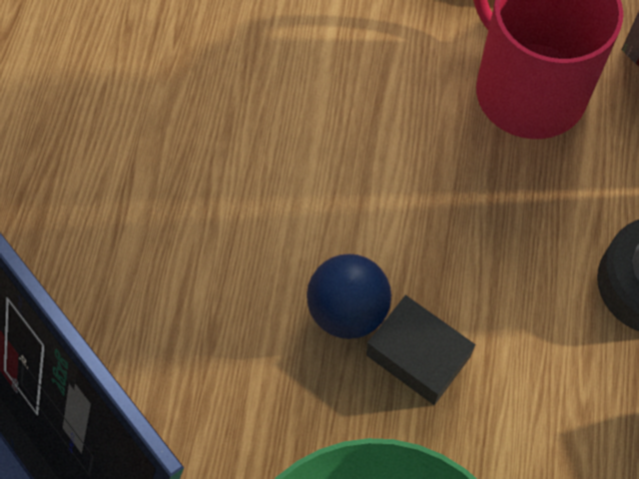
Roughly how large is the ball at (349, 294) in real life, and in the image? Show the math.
Physical size ~ 5.5 cm
Edge pixels: (319, 326), (378, 266)
Size in pixels = sqrt((378 - 319)**2 + (326 - 266)**2) = 84 px
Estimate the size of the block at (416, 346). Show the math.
Physical size ~ 5.8 cm
Edge pixels: (383, 322), (455, 375)
Size in pixels = sqrt((455 - 383)**2 + (375 - 322)**2) = 89 px
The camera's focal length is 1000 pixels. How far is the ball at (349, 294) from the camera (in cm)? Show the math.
Distance = focal length * physical size / size in pixels = 1000 * 5.5 / 84 = 65.5 cm
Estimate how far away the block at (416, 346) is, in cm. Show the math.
Distance = focal length * physical size / size in pixels = 1000 * 5.8 / 89 = 65.2 cm
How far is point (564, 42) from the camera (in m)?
0.756
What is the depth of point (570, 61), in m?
0.650
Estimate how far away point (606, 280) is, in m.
0.671
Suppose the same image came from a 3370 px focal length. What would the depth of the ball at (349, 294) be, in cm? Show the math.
Distance = focal length * physical size / size in pixels = 3370 * 5.5 / 84 = 220.7 cm
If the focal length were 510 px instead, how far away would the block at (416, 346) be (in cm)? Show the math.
Distance = focal length * physical size / size in pixels = 510 * 5.8 / 89 = 33.2 cm
